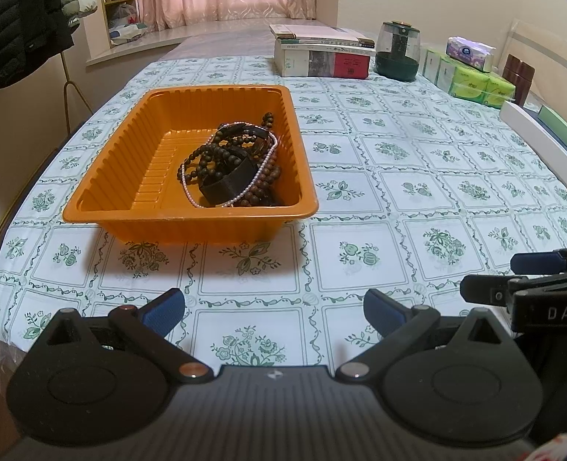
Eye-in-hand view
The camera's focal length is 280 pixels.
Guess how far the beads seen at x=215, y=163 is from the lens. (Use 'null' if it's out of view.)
0.276m

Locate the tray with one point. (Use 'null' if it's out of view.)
x=97, y=196

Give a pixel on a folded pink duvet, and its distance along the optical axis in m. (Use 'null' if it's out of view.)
null

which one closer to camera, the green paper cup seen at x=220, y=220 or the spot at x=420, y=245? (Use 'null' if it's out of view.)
null

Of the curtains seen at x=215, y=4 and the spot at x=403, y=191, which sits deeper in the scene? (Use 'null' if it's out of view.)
the curtains seen at x=215, y=4

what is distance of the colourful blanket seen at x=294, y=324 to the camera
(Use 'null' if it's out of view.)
null

